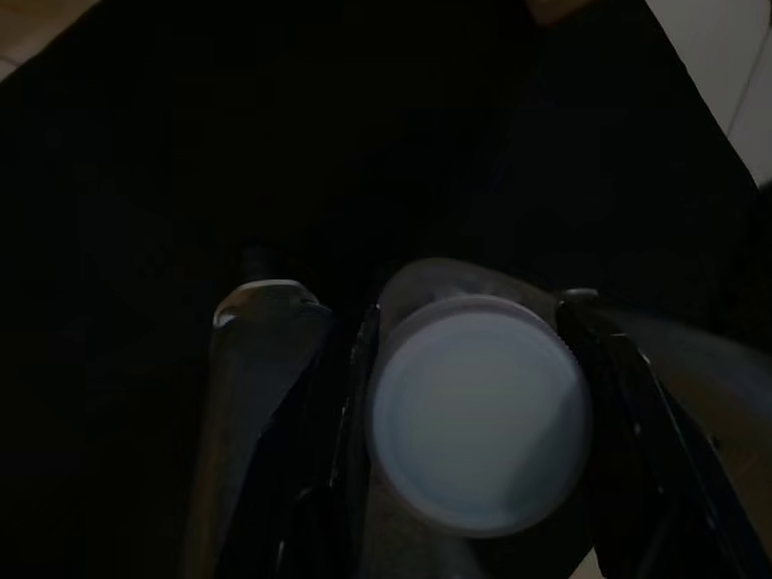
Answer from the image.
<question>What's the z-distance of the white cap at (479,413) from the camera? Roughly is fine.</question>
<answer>I'd say 3 inches.</answer>
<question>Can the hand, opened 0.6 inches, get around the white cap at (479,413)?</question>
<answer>No.</answer>
